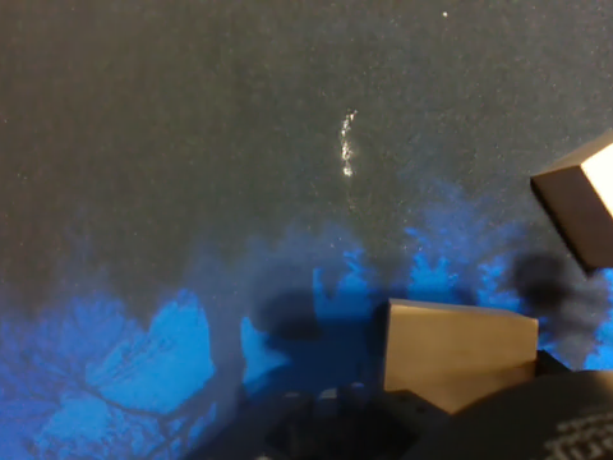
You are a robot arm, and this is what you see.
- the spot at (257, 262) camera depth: 26.0 centimetres
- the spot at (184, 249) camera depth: 26.1 centimetres
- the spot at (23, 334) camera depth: 26.4 centimetres
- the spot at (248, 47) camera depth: 26.0 centimetres
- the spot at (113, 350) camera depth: 26.3 centimetres
